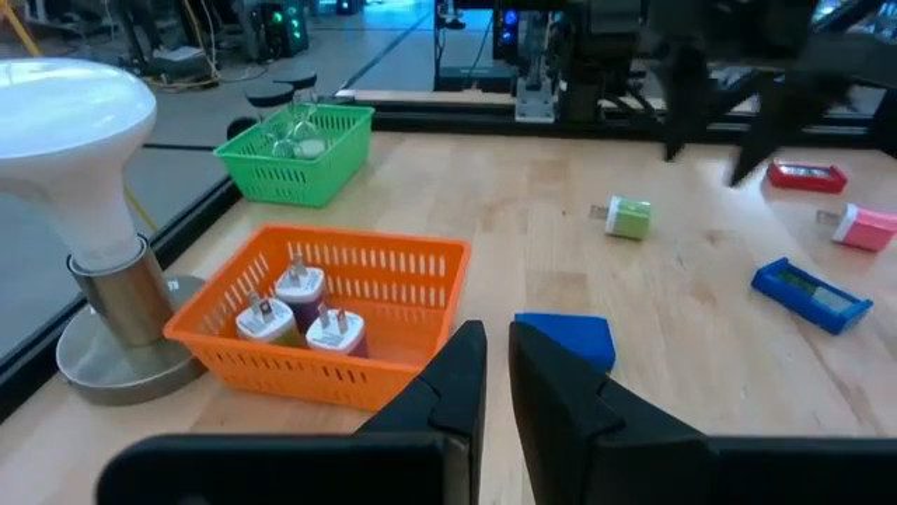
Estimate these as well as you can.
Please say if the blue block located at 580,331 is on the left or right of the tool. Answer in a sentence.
It's right for the blue block located at 580,331.
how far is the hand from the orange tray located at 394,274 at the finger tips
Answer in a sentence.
It's 21 cm.
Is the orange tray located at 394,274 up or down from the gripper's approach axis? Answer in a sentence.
It's down.
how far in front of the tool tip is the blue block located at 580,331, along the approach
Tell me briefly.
Around 16 cm forward.
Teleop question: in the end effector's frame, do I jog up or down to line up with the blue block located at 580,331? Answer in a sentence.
Move down.
